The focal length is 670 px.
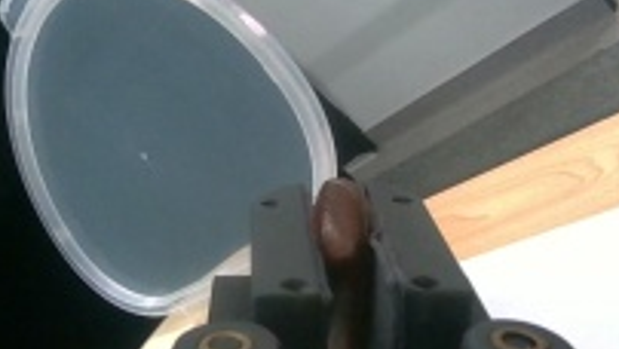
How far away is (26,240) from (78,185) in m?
1.08

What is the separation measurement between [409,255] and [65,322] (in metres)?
1.29

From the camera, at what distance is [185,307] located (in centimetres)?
26.9

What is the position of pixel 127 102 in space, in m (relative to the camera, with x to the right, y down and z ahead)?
(-0.067, -0.026, 0.243)

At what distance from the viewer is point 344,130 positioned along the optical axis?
2.08m

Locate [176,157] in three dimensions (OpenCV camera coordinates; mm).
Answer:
(-49, -6, 243)

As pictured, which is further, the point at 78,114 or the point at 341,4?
the point at 341,4

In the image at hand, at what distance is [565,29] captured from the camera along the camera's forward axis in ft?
5.70

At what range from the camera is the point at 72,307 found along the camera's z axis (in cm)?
127.3

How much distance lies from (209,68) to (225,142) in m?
0.03

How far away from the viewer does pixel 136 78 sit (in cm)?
23.4

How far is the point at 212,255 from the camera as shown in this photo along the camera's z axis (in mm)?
258

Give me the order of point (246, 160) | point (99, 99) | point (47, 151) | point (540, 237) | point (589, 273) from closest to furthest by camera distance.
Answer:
point (246, 160) → point (99, 99) → point (47, 151) → point (589, 273) → point (540, 237)

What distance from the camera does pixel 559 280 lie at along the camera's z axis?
1.154 feet

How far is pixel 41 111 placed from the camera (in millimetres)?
272

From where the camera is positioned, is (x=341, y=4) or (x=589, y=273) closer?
(x=589, y=273)

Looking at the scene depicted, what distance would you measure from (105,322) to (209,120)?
3.917 feet

